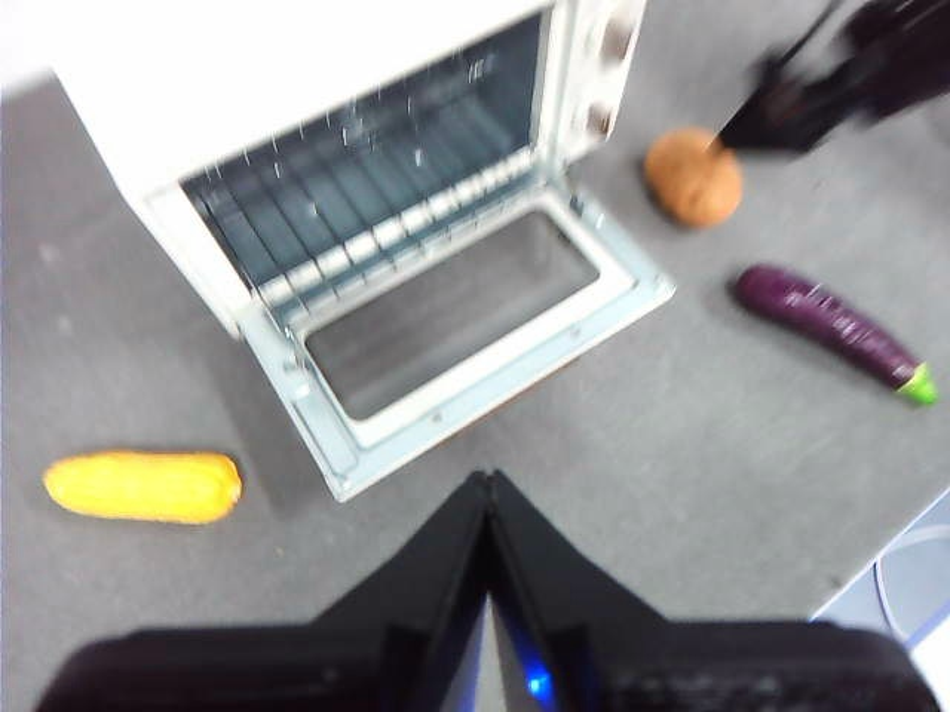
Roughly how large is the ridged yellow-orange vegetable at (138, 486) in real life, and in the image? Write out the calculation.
Real size ≈ 13.7 cm
Edges: (45, 485), (240, 488)
Size in the image = √((240 - 45)² + (488 - 485)²) = 195 px
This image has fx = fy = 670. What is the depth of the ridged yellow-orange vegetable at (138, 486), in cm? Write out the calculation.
Distance = focal length × real size / size in the image = 670 × 13.7 / 195 = 47.1 cm
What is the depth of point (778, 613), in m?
0.465
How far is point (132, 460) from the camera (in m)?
0.474
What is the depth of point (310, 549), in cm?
48.4
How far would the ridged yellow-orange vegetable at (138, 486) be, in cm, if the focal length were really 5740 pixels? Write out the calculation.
Distance = focal length × real size / size in the image = 5740 × 13.7 / 195 = 403.3 cm
